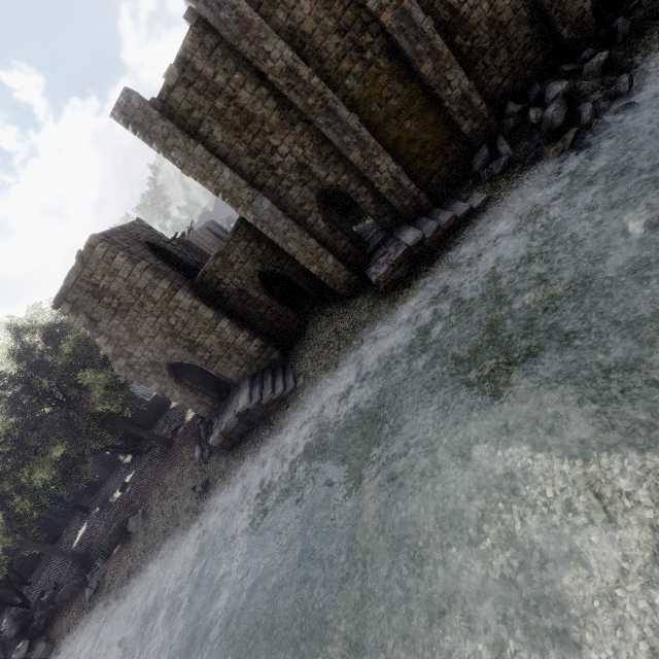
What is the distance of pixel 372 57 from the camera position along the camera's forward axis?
1338 centimetres

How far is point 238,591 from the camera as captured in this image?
41.1ft

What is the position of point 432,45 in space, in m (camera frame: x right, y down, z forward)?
(4.13, -11.33, 13.16)

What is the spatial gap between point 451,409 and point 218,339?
12333mm

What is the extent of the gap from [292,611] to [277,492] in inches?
170

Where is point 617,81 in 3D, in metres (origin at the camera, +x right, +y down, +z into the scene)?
(10.66, -9.17, 12.20)

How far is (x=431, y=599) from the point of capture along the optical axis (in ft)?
25.2

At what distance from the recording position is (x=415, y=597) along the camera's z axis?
7973 mm

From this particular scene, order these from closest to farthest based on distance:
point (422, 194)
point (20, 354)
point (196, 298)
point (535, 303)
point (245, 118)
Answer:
point (535, 303), point (245, 118), point (422, 194), point (196, 298), point (20, 354)

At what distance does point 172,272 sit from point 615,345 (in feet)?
59.2

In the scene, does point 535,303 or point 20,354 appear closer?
point 535,303

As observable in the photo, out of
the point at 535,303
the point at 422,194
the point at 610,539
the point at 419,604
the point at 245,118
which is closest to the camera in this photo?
the point at 610,539

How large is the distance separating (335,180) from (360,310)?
20.4ft

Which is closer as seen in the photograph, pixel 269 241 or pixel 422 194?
pixel 422 194

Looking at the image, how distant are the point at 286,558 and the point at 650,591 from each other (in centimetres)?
1004

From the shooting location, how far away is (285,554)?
39.0 feet

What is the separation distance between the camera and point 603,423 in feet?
23.7

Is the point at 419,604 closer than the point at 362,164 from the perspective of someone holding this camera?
Yes

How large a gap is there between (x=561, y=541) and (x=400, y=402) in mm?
6048

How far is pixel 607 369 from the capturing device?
7.80 metres

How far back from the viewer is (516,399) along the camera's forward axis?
898cm

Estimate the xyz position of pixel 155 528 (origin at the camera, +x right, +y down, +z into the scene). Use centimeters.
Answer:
(-1005, 1155, 1909)

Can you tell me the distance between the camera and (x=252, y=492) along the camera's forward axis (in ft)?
49.5
